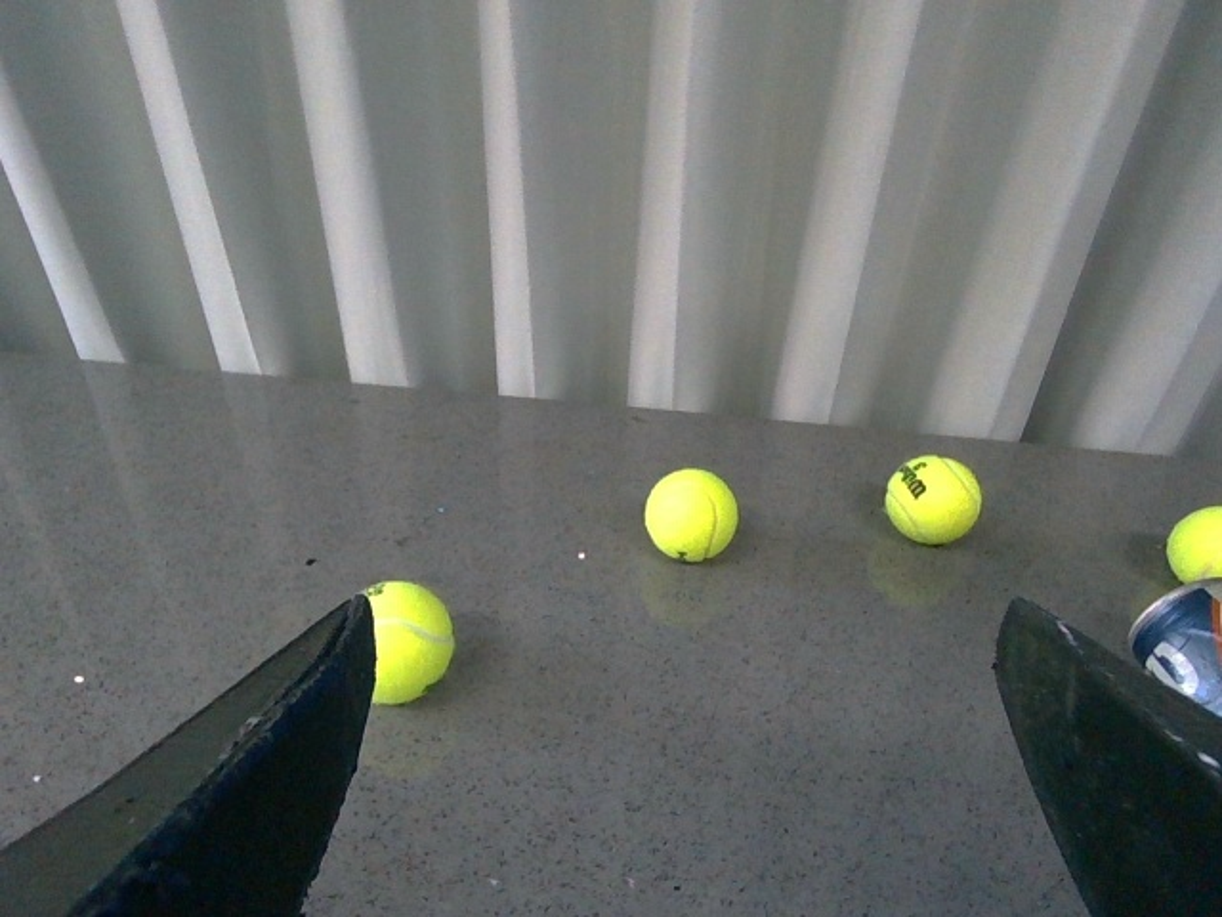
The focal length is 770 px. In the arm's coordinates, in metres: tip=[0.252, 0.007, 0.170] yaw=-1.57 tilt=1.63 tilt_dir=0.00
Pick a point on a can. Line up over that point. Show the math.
Can: pixel (1177, 631)
Going straight down, the gripper lands: below the image
Offset right in the image ~ 0.282 m
Offset up in the image ~ 0.220 m
Image right, in the arm's axes = (cos(yaw), sin(yaw)) = (cos(-1.57), sin(-1.57)) = (0.001, -1.000)
Image up, in the arm's axes = (-sin(yaw), cos(yaw)) = (1.000, 0.001)
Move = offset right * image right + offset up * image up = 0.282 * (0.001, -1.000) + 0.220 * (1.000, 0.001) = (0.220, -0.282) m
Target = tip + move = (0.252, 0.007) + (0.220, -0.282) = (0.472, -0.275) m
Distance to move = sqrt(0.220**2 + (-0.282)**2) = 0.358 m
Lined up to begin with (within 0.02 m)? 0.358 >= 0.02, so no
